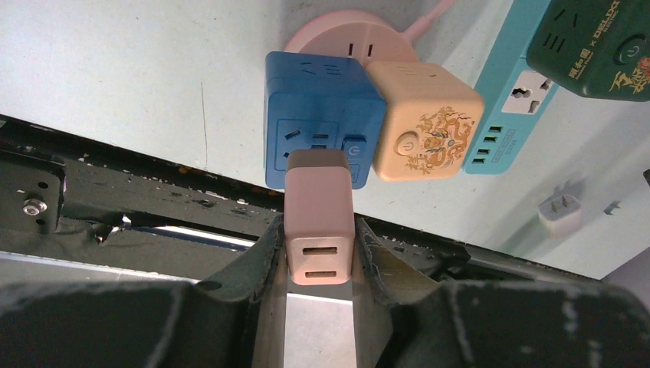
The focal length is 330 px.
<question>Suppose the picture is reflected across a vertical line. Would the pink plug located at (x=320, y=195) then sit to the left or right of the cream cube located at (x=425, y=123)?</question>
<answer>right</answer>
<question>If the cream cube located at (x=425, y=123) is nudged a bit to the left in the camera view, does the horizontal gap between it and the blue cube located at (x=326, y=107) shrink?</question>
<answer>yes</answer>
